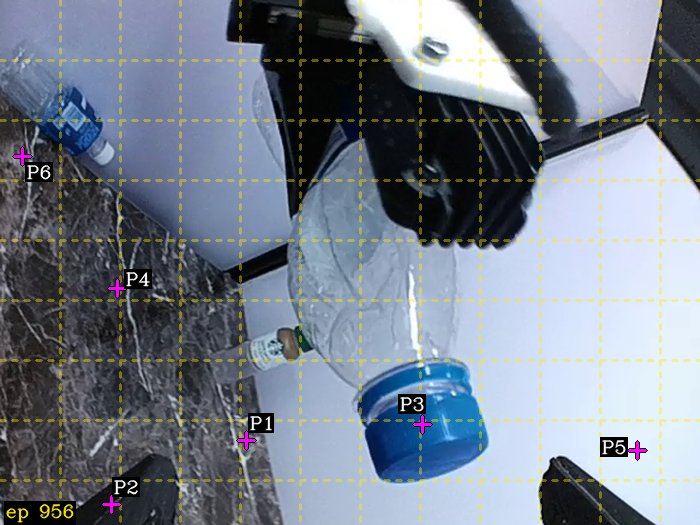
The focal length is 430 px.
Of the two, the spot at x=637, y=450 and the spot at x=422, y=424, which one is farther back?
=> The spot at x=637, y=450
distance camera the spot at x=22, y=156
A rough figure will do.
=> 39 cm
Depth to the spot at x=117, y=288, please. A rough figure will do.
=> 49 cm
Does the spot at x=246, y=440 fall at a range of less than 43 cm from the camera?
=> No
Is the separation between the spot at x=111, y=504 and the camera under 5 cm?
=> No
